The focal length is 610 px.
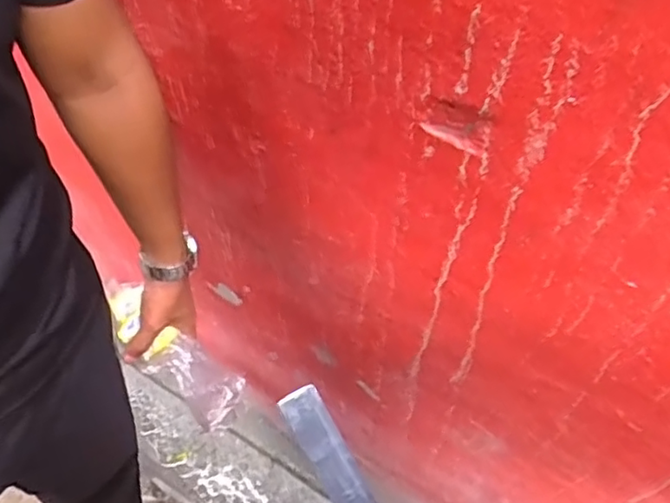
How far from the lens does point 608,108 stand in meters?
0.319

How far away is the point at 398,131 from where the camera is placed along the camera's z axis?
1.405ft

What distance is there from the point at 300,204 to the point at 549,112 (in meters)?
0.283

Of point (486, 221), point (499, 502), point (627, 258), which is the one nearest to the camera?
point (627, 258)

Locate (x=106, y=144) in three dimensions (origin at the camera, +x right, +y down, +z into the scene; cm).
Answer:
(-20.6, -9.7, 55.7)

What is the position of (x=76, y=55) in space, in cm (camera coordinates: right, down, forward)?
(-20.2, -15.4, 48.3)

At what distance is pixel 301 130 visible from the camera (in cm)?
49.2

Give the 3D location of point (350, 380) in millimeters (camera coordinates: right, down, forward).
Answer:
(22, 176, 837)

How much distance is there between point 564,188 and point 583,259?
6.4 cm

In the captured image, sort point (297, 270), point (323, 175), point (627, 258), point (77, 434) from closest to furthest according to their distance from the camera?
point (627, 258) → point (323, 175) → point (297, 270) → point (77, 434)

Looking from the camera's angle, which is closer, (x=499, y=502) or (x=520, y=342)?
(x=520, y=342)

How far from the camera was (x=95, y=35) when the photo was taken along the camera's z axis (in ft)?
1.586

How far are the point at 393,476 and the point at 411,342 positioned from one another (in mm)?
472

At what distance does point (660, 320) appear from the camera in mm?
407

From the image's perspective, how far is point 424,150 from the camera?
1.410 feet

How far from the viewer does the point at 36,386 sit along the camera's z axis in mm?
546

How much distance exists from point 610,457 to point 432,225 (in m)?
0.303

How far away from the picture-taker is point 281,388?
3.412ft

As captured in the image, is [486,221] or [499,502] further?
[499,502]

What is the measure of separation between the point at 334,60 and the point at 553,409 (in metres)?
0.393

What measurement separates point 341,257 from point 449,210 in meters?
0.171

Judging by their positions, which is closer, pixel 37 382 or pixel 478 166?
pixel 478 166

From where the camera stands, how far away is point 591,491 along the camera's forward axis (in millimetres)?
659
